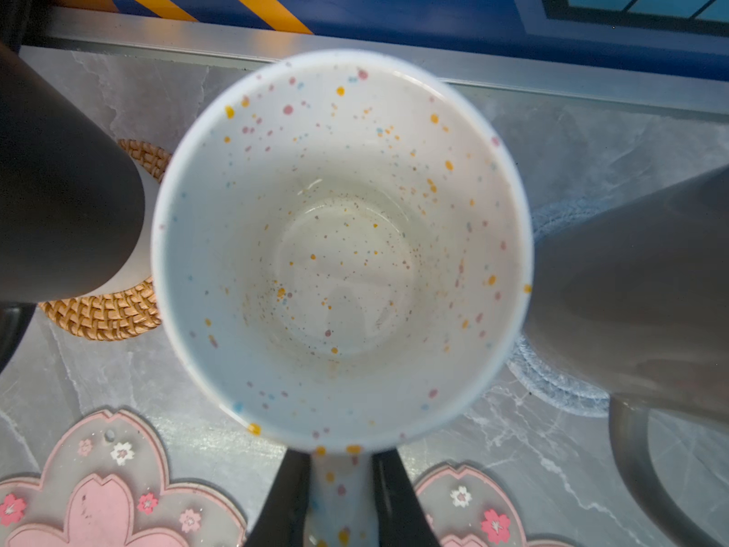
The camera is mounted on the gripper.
**Question:** Tell me the distance between the camera and the point at 667,253.
**Answer:** 94 mm.

**Question:** Kindly provide the distance between the point at 61,317 and the point at 316,95.
**Answer:** 188 mm.

**Question:** Of the point at 61,317 and the point at 316,95, is the latter farther from the camera?
**Answer:** No.

**Question:** distance camera the point at 618,29
**Answer:** 193 mm.

**Question:** quick q: the point at 222,112 under 100 mm from the cam?
**Answer:** Yes.

**Question:** Less than 400 mm between the lens and the point at 99,35?
**Answer:** Yes.

